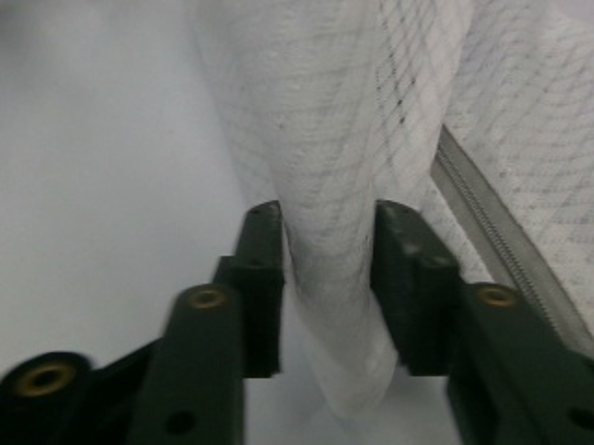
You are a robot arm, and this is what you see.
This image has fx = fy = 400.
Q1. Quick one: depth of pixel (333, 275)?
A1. Close to 9.5 centimeters.

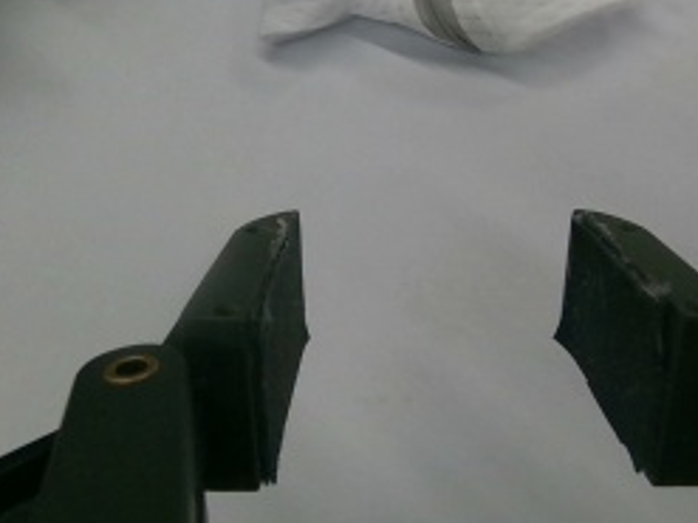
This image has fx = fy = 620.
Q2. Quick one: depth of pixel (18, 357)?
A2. Close to 21.7 centimeters.

